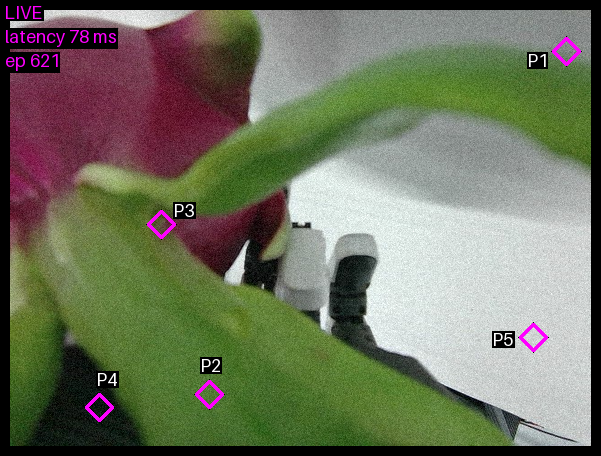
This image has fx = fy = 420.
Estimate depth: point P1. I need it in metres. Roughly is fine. 0.14 metres
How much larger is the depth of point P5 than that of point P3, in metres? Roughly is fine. 0.23 metres
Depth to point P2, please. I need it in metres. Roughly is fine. 0.07 metres
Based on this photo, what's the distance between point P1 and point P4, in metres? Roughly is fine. 0.16 metres
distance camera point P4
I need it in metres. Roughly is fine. 0.07 metres
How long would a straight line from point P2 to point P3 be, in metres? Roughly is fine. 0.04 metres
